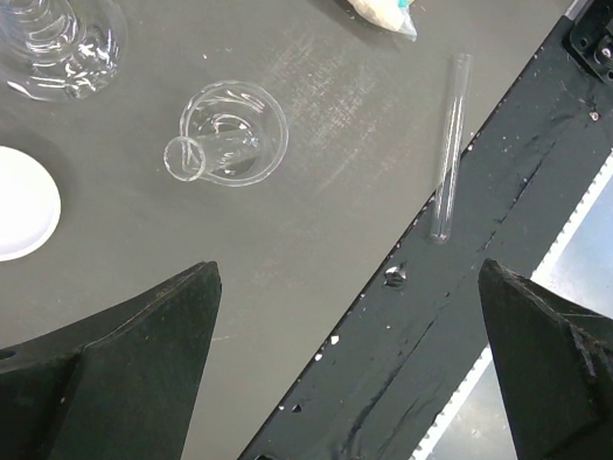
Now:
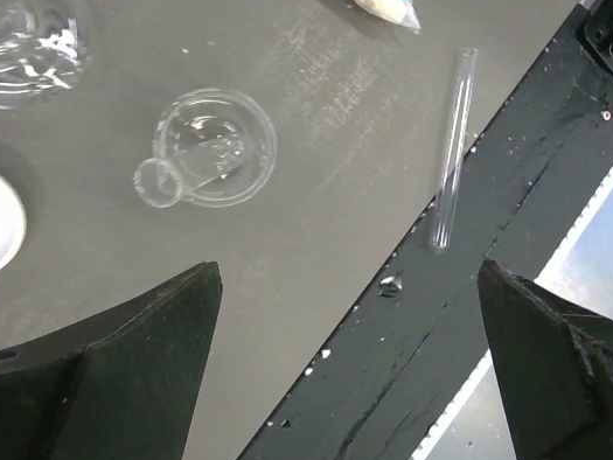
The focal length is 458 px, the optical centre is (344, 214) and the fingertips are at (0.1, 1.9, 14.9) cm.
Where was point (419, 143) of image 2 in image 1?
[419, 141]
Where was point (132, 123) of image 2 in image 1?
[158, 119]
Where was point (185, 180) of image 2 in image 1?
[206, 159]
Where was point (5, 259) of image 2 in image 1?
[41, 239]
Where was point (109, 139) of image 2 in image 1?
[136, 132]
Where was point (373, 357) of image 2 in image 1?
[379, 345]
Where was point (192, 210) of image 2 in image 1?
[209, 198]
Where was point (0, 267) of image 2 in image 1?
[36, 248]
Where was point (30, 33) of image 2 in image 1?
[74, 36]
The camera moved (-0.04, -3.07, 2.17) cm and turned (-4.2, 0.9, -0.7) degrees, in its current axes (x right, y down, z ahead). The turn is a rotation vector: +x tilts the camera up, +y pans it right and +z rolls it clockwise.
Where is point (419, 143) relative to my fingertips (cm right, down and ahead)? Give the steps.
In image 1: (419, 141)
Lens distortion: small
Corrected for the turn = (419, 141) rotated by (4.2, -0.9, 0.7) degrees = (414, 107)
Shift in y = 107 - 143 = -36 px
Pixels from centre = 107 - 214 = -107 px
Depth = (focal length * move down - pixels from centre * move ahead) / shift = (458 * (-3.07) - (-107) * 2.17) / (-36) = (-1406.06 - (-232.19)) / (-36) = -1173.87 / (-36) = 32.6 cm
Right of the camera = (x - centre x) * depth / focal length = (419 - 344) * 32.6 / 458 = 5.3 cm
Down from the camera = (y - centre y) * depth / focal length = (143 - 214) * 32.6 / 458 = -5.1 cm
Offset = (right, down, depth) - fingertips = (5.3, -5.1, 32.6) - (0.1, 1.9, 14.9) = (5.2, -7.0, 17.7) cm
Is that point where the fingertips would close? no
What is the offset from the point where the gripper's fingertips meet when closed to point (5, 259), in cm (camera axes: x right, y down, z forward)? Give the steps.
In image 1: (41, 239)
Lens distortion: small
Corrected for the turn = (41, 239) rotated by (4.2, -0.9, 0.7) degrees = (31, 202)
Shift in y = 202 - 259 = -57 px
Pixels from centre = 202 - 214 = -12 px
Depth = (focal length * move down - pixels from centre * move ahead) / shift = (458 * (-3.07) - (-12) * 2.17) / (-57) = (-1406.06 - (-26.04)) / (-57) = -1380.02 / (-57) = 24.2 cm
Right of the camera ≈ -18.2 cm
Down from the camera ≈ 2.4 cm
Offset = (right, down, depth) - fingertips = (-18.2, 2.4, 24.2) - (0.1, 1.9, 14.9) = (-18.3, 0.5, 9.3) cm
Is that point where the fingertips would close? no
